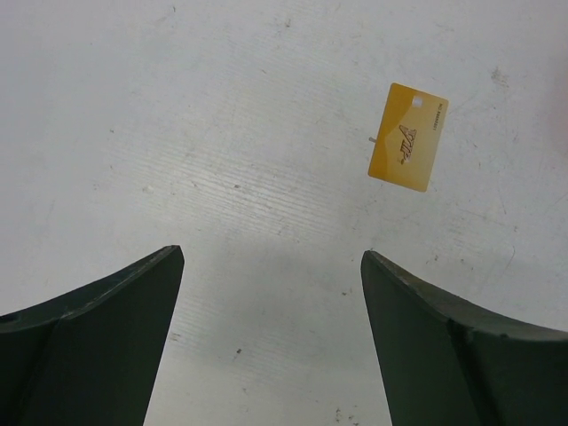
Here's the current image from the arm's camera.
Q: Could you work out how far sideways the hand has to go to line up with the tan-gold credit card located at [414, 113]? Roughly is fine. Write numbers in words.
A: right five inches
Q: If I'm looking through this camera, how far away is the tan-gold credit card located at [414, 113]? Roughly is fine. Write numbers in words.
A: twelve inches
